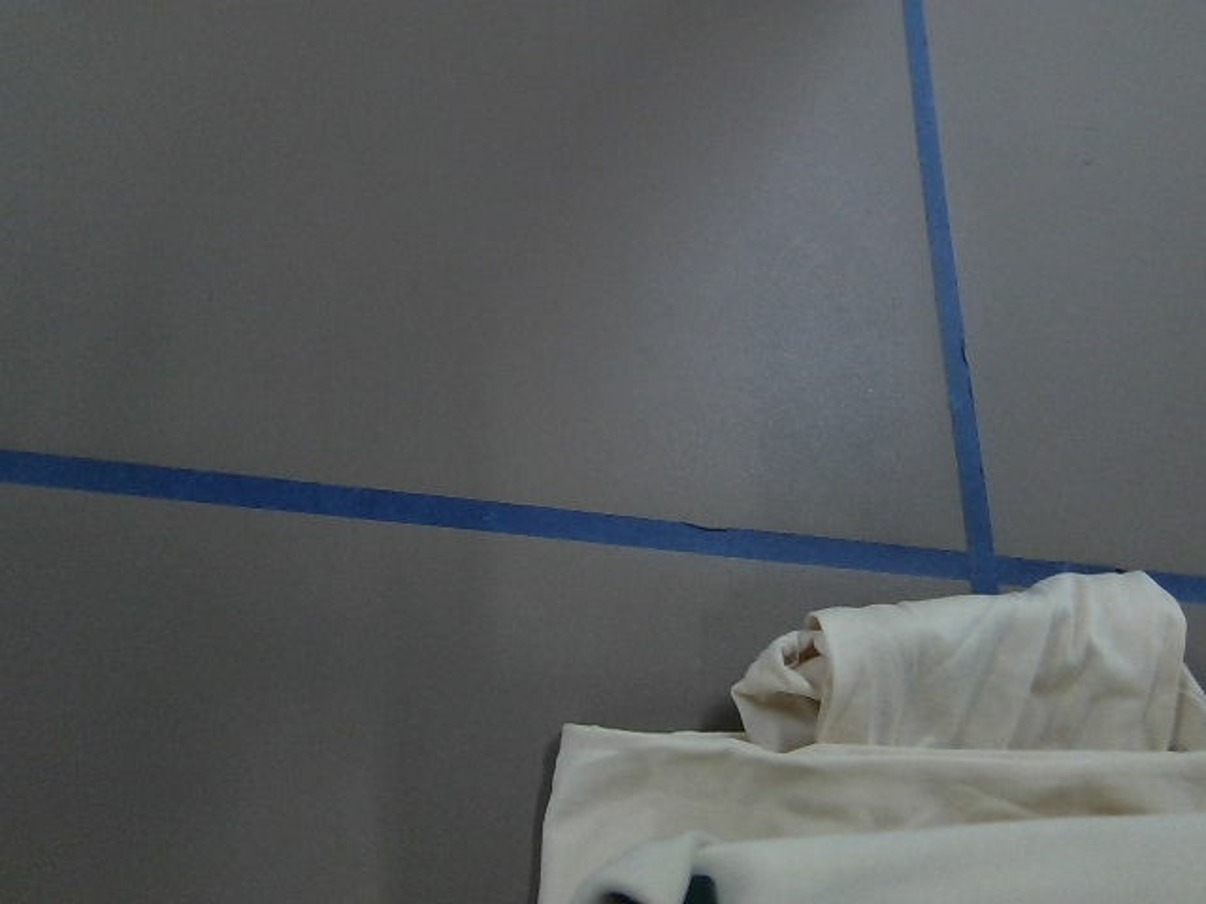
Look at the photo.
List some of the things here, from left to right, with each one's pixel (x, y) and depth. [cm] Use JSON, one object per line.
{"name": "white cloth", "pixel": [613, 791], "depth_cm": 24.5}
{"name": "white cloth", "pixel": [1065, 661], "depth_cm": 26.9}

